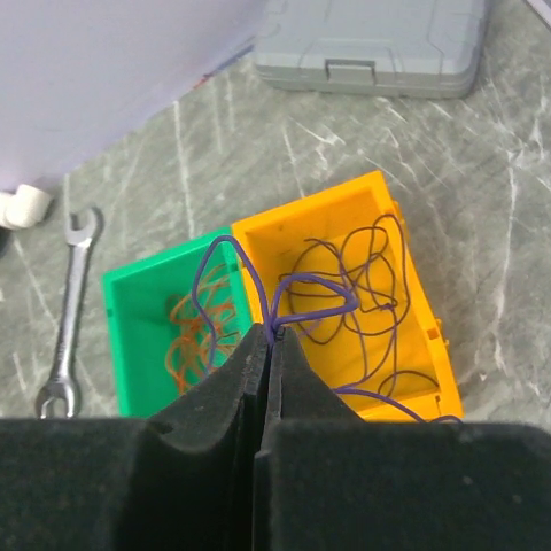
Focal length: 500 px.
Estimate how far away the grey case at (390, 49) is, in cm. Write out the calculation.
Real size ≈ 19.6 cm
Opposite edges: (255, 49), (480, 49)
Size in pixels = 480 - 255 = 225 px
Depth = focal length · real size / size in pixels = 500 · 19.6 / 225 = 43.6 cm
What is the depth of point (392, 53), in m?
0.41
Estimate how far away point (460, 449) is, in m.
0.03
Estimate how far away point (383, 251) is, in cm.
41.2
